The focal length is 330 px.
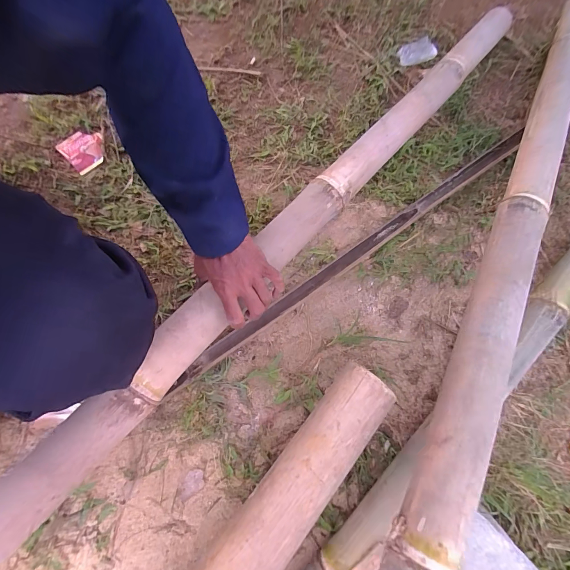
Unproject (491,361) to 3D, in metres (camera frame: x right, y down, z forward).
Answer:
(0.248, 0.091, 0.391)

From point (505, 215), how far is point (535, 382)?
30.0cm

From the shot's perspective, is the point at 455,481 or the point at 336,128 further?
the point at 336,128

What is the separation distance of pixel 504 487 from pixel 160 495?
1.718 ft

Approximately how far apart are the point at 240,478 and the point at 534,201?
61.4 centimetres

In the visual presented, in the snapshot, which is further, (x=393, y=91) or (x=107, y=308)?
(x=393, y=91)

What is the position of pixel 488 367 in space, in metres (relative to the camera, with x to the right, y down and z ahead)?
(0.241, 0.098, 0.387)

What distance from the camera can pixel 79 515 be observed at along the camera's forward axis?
1.548ft

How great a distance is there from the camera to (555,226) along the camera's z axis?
0.672 m

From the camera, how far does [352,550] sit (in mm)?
423

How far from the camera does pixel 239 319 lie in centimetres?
41.9

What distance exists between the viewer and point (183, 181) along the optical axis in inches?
13.91

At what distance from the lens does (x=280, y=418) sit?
54.4 cm

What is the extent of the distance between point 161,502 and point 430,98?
81.6cm

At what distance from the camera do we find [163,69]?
27.6cm

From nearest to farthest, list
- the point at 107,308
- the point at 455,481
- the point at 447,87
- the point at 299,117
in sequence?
the point at 107,308, the point at 455,481, the point at 447,87, the point at 299,117

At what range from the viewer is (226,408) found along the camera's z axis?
0.537 meters

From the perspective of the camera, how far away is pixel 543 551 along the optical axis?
48.8cm

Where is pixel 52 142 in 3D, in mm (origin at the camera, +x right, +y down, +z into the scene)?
(-473, -289, 662)

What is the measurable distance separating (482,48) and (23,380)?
3.088 ft

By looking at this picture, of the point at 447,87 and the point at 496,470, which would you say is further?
the point at 447,87

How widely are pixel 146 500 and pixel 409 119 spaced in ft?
2.490

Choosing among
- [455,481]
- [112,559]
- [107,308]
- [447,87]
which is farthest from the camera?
[447,87]
